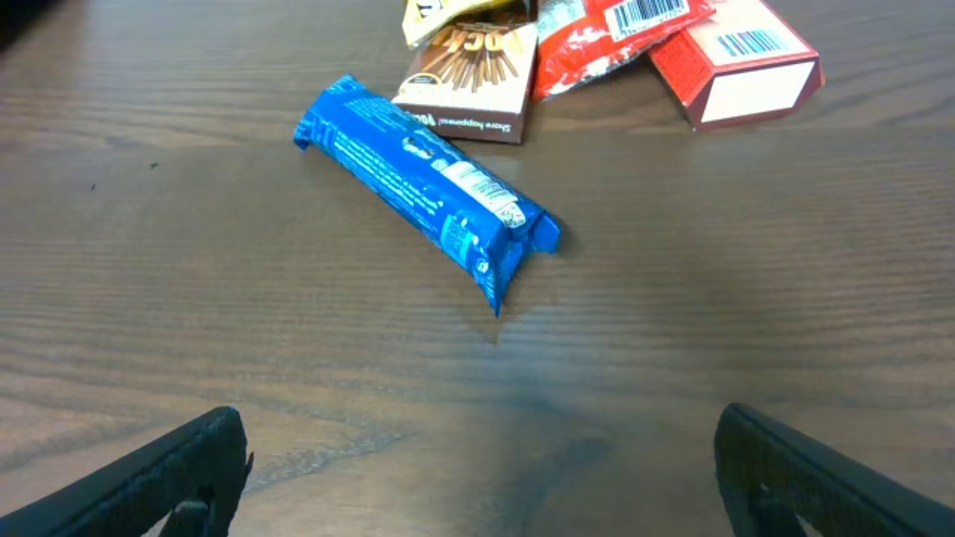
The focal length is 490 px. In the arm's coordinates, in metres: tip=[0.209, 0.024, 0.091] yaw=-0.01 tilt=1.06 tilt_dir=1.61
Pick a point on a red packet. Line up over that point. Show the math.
Red packet: at (594, 32)
Where the gripper would land: (499, 525)
Offset right in the picture ≈ 0.065 m
Offset up in the picture ≈ 0.257 m
Picture right, in the arm's axes = (cos(yaw), sin(yaw)) = (cos(-0.01), sin(-0.01)) = (1.000, -0.010)
Picture up, in the arm's axes = (-sin(yaw), cos(yaw)) = (0.010, 1.000)
Move = offset right × picture right + offset up × picture up = 0.065 × (1.000, -0.010) + 0.257 × (0.010, 1.000) = (0.068, 0.256) m
Goal = tip + move = (0.209, 0.024) + (0.068, 0.256) = (0.277, 0.280) m
Length of the move = √(0.068² + 0.256²) = 0.265 m
Lined up to begin with (within 0.02 m)? 0.265 ≥ 0.02, so no
